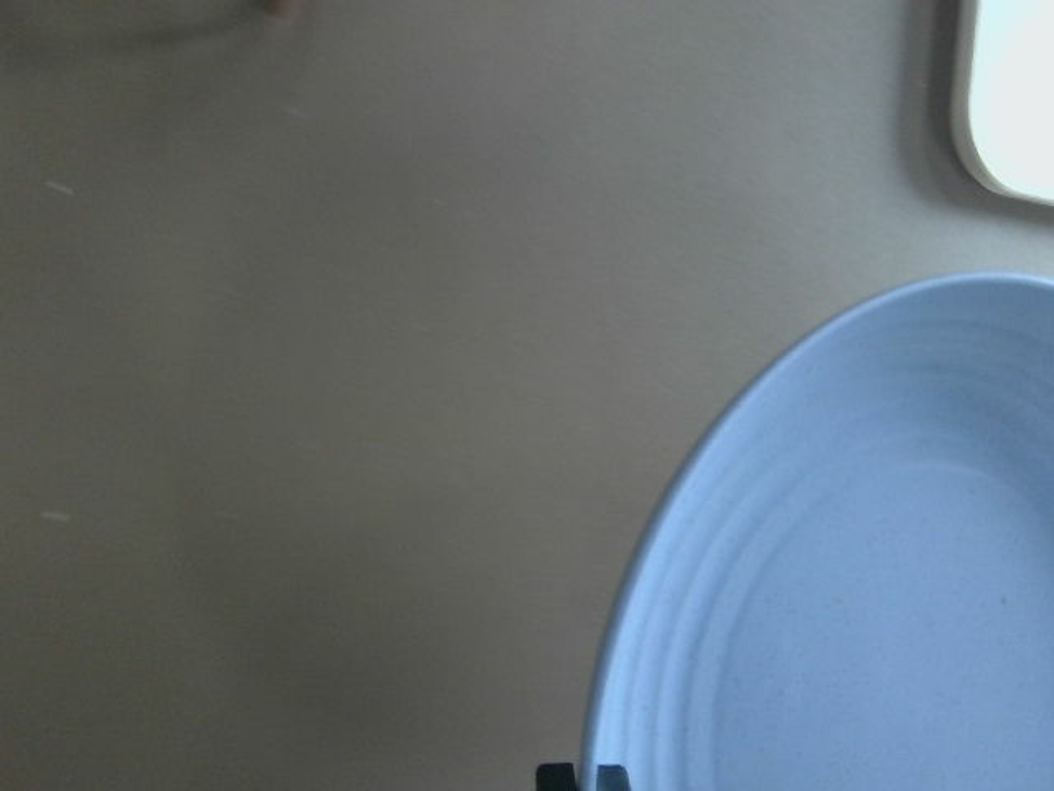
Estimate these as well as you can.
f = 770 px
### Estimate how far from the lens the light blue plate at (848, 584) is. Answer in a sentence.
The camera is 19.7 cm from the light blue plate at (848, 584).

